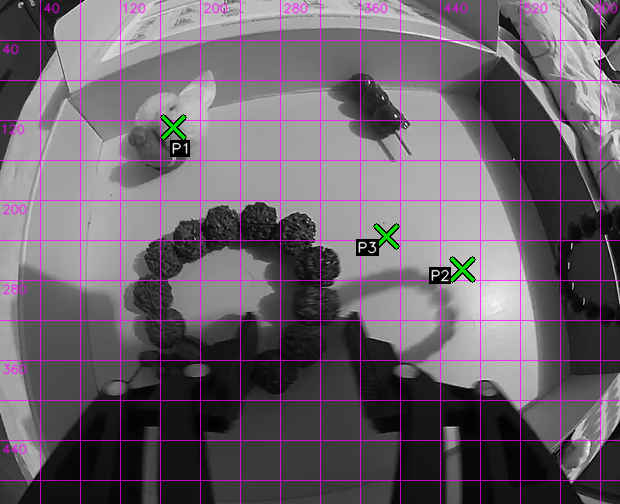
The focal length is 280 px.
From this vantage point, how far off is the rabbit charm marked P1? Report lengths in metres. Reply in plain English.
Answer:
From where the picture was taken, the rabbit charm marked P1 is about 0.121 metres away.
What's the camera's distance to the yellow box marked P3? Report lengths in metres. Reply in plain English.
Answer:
The yellow box marked P3 lies at roughly 0.143 metres from the camera.
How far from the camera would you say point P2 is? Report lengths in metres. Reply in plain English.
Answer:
From the lens, point P2 is about 0.140 metres away.
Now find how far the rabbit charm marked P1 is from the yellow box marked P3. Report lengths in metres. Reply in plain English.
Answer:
The yellow box marked P3 and the rabbit charm marked P1 sit about 0.127 metres from each other.
